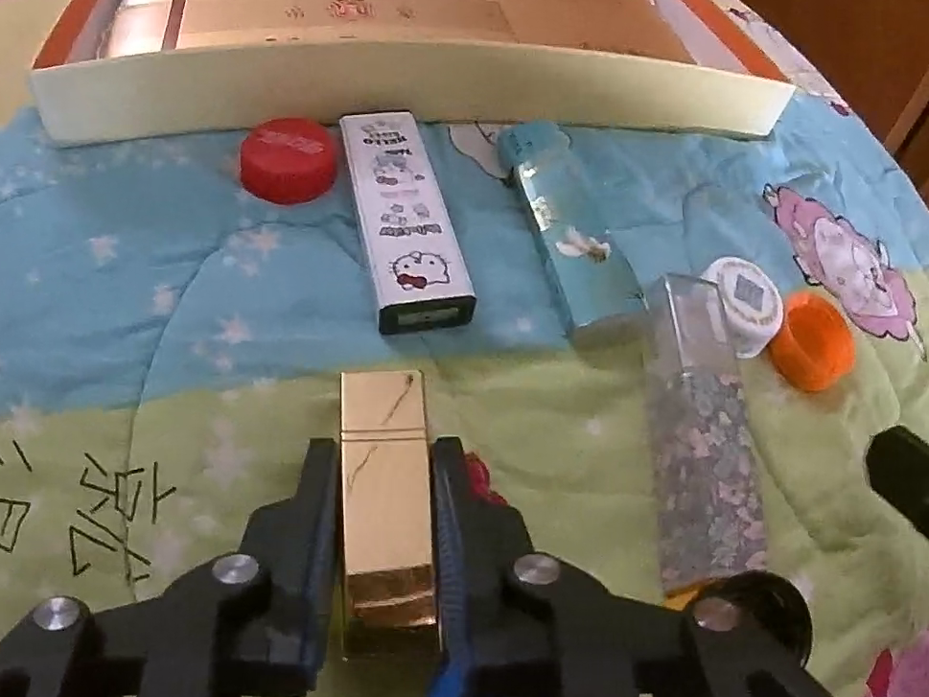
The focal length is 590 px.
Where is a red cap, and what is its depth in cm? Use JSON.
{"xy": [290, 159], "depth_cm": 16.9}
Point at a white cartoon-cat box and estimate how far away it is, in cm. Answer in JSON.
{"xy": [409, 229], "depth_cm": 15.7}
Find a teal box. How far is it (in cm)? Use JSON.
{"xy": [572, 234], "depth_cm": 16.2}
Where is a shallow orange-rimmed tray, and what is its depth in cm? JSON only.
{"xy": [395, 95], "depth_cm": 18.8}
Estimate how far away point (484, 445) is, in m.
0.135
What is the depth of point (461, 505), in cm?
9.6
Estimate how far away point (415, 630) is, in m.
0.095
